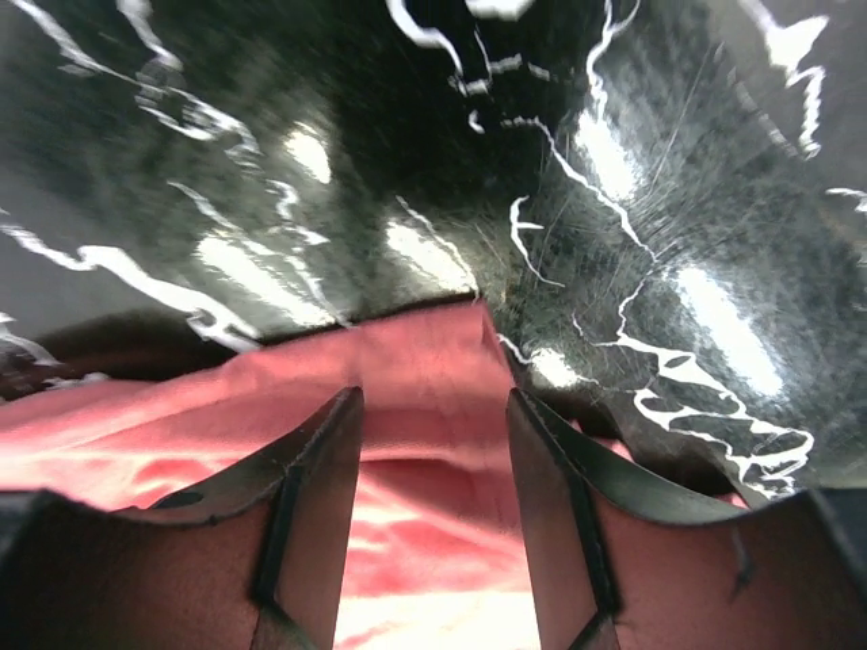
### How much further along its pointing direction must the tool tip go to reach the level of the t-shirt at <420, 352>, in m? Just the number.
0.007

